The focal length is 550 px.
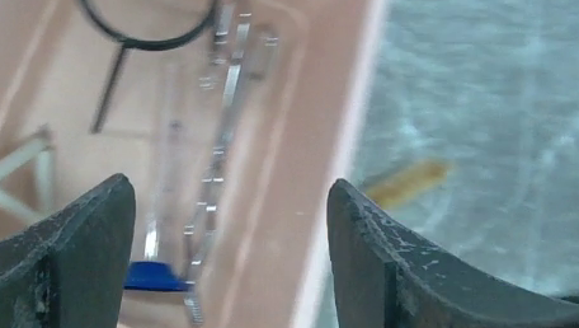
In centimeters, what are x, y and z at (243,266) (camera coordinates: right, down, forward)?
(-3.3, 7.1, 39.1)

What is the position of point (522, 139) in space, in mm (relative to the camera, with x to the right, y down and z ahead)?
(221, -25, 536)

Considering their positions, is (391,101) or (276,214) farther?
(391,101)

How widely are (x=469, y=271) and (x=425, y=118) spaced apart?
16.84 inches

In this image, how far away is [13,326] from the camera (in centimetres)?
7.3

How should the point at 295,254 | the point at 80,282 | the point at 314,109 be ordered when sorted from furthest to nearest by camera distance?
the point at 314,109 > the point at 295,254 > the point at 80,282

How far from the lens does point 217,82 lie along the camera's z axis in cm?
43.0

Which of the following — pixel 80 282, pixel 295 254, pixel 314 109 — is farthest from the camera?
pixel 314 109

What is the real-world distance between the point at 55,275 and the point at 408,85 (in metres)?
0.447

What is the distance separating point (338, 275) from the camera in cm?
12.8

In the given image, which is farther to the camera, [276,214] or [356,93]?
[276,214]

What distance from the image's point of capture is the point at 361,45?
12.61 inches

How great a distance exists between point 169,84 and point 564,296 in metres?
0.400

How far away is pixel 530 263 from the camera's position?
51.5cm

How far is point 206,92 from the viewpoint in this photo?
0.427 metres

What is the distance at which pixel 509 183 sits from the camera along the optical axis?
52.2 cm

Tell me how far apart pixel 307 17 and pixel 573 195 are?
321 mm

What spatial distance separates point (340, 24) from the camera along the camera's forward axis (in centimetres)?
36.2

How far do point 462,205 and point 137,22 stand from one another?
1.049 feet

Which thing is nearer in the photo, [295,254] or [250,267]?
[295,254]

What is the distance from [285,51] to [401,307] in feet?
1.255

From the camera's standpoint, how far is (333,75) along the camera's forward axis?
0.345m

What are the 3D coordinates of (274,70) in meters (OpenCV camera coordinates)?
(-0.013, -0.077, 0.445)
